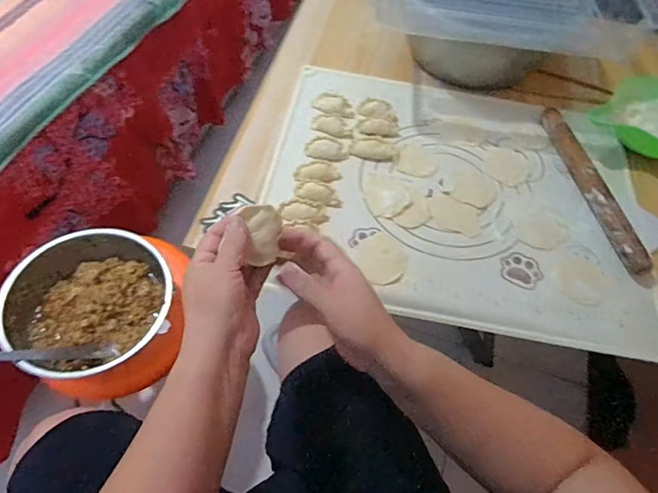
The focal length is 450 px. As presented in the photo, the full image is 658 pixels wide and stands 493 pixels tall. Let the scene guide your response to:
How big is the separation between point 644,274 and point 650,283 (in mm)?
12

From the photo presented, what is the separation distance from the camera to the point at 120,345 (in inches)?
26.58

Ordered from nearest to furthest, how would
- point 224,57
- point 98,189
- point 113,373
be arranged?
point 113,373 < point 98,189 < point 224,57

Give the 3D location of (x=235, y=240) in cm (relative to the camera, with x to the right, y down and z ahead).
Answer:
(-8.0, -0.5, 38.3)

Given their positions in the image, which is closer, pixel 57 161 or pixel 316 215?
pixel 316 215

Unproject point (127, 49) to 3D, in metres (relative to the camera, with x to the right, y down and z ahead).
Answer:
(-0.377, -0.370, 0.838)

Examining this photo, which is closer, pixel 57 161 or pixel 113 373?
pixel 113 373

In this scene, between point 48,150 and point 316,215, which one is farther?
point 48,150

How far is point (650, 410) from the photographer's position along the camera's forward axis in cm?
64.0

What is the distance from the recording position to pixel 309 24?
79.3 cm

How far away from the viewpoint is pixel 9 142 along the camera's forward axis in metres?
0.69

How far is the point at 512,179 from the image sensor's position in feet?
2.04

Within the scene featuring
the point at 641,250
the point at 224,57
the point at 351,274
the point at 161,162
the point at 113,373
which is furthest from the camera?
the point at 224,57

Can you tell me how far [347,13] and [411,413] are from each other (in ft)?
2.36

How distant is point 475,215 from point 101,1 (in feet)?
2.68

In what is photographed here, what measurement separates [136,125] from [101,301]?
17.49 inches

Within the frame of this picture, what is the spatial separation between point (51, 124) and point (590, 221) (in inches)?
32.96

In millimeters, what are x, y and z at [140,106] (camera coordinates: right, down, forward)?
(-393, -291, 932)

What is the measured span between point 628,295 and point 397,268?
276 millimetres

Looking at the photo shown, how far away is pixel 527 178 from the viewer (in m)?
0.62

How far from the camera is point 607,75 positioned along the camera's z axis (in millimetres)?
838

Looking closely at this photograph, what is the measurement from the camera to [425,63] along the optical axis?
0.73 m

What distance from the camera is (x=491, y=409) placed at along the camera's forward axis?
0.37 meters
